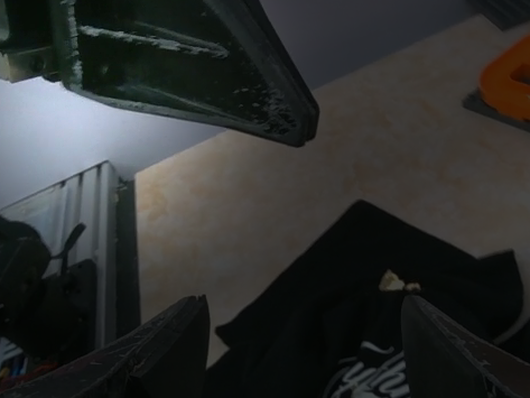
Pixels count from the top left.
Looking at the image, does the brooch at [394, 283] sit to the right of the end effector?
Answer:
Yes.
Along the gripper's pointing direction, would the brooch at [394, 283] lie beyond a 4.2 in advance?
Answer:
Yes.
